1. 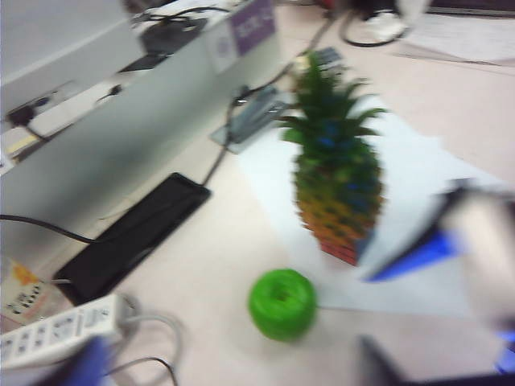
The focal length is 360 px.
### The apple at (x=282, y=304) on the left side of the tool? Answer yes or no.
no

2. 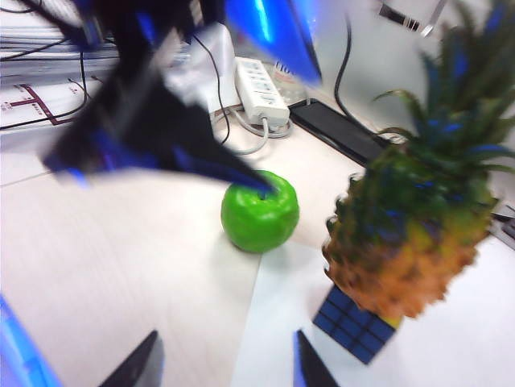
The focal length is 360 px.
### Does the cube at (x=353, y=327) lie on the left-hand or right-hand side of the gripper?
right

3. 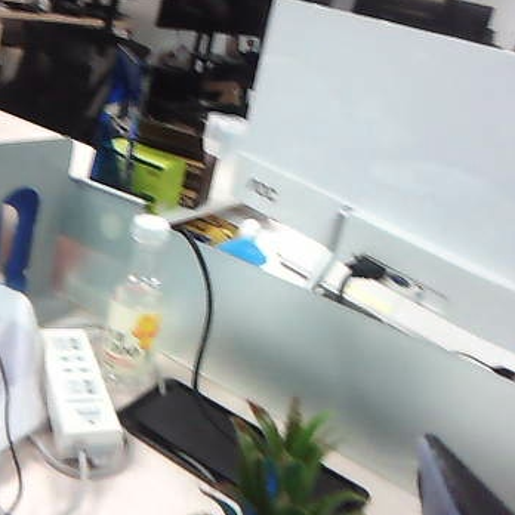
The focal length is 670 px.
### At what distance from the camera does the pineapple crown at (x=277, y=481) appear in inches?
12.1

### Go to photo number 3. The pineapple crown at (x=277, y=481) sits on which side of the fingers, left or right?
right

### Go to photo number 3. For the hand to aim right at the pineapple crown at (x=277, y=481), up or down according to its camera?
down

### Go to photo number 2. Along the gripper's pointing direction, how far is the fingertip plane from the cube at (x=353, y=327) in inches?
5.4

